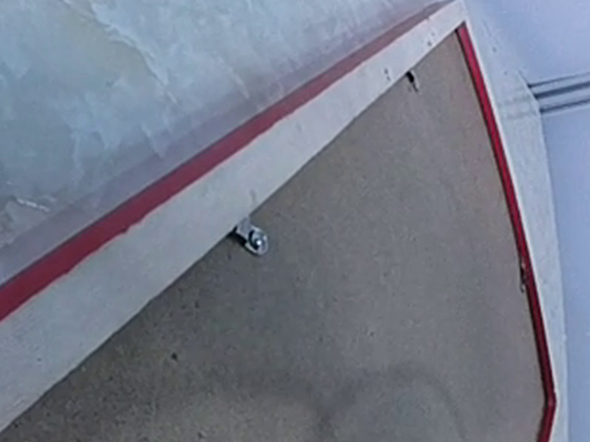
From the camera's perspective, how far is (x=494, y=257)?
0.445 m

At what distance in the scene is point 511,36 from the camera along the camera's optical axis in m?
0.671

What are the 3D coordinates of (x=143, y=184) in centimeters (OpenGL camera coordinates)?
(-3.8, 0.9, -16.6)

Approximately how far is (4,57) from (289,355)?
11.9 centimetres

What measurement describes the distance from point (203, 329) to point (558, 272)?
0.618 m

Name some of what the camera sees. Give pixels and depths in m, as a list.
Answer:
- small shiny metal clip (251,238): 0.193 m

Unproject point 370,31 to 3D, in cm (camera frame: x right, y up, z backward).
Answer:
(3.9, 9.2, -31.9)

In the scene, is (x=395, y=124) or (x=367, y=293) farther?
(x=395, y=124)

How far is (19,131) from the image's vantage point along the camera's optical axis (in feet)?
0.442

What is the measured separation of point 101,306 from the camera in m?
0.134

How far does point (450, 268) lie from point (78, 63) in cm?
24.8

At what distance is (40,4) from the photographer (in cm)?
14.5

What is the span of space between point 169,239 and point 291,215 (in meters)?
0.066

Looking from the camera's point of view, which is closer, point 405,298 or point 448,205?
point 405,298

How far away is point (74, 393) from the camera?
0.420 ft

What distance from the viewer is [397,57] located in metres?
0.319

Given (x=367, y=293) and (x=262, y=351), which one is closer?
(x=262, y=351)

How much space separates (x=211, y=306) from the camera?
0.172 metres
